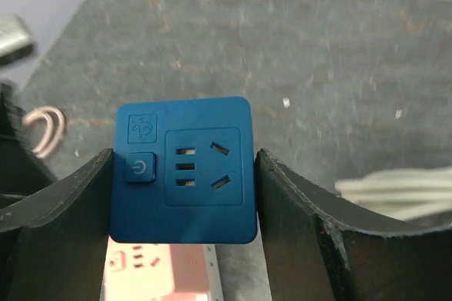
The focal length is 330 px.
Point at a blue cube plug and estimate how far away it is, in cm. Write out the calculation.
Position in the image: (183, 180)
Endpoints: (183, 100), (183, 243)
Size in the image = 243 - 100 = 143 px
Real size ≈ 5.5 cm
Depth = focal length * real size / size in the image = 330 * 5.5 / 143 = 12.7 cm
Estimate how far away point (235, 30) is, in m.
0.410
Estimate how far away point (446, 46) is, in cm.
28.5
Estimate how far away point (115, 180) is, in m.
0.132
